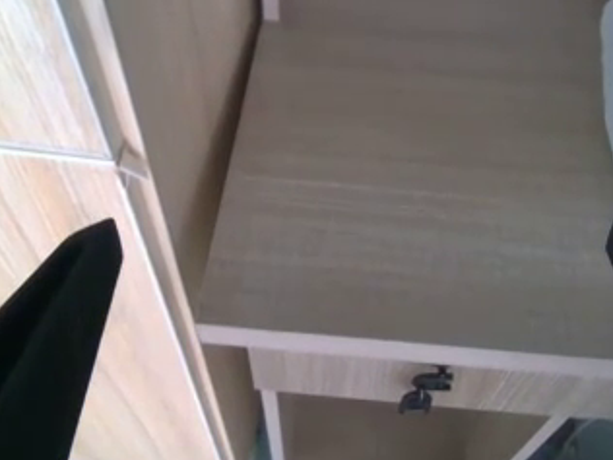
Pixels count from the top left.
[request] Of the point at <105, 33> and the point at <586, 18>, which one is farther from the camera?
[reply] The point at <586, 18>
[request] please estimate depth for the point at <134, 406>
In cm, please. Roughly is fine.
[reply] 70 cm
[request] Compute the depth of the point at <427, 292> in camera coordinates. In cm, please. Roughly is fine.
[reply] 44 cm
[request] Which is the closer of the two, the point at <590, 330> or the point at <101, 408>?
[reply] The point at <590, 330>
[request] Please tell me the depth of the point at <274, 443> as seen from the camera. In cm, please. Roughly is fine.
[reply] 72 cm
